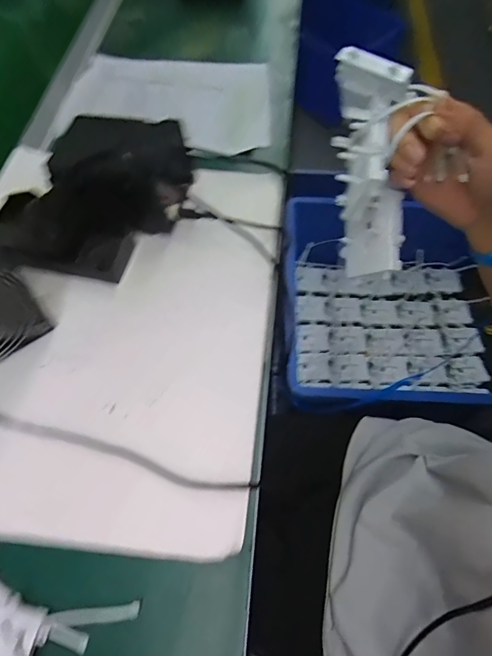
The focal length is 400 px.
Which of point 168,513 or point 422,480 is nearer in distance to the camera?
point 168,513

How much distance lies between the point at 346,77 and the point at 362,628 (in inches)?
21.44

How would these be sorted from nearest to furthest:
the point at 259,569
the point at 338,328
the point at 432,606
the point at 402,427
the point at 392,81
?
the point at 392,81
the point at 432,606
the point at 402,427
the point at 259,569
the point at 338,328

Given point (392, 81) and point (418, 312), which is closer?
point (392, 81)

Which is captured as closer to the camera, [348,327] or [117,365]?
[117,365]

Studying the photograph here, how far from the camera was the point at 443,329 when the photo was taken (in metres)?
0.821

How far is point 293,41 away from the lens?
743mm

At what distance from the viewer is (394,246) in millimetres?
347

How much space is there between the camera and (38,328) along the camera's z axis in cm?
42.6

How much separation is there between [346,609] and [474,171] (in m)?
0.464

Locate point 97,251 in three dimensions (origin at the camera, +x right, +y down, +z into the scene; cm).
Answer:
(-18.2, -9.3, 48.9)

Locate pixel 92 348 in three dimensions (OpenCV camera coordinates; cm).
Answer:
(-16.9, 2.3, 43.7)

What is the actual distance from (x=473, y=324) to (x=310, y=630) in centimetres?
63.3

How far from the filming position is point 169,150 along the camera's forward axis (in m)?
0.518

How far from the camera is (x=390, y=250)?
349mm

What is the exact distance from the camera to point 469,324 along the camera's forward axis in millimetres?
816

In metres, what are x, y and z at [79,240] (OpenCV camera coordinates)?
(-0.202, -0.105, 0.485)

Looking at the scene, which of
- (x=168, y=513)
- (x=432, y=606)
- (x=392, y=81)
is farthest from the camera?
(x=432, y=606)

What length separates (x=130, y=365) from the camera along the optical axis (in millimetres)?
434

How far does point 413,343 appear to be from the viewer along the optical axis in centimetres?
80.4

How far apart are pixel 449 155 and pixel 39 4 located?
950 mm

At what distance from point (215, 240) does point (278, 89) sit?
0.332 m

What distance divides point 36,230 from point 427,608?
59.3cm
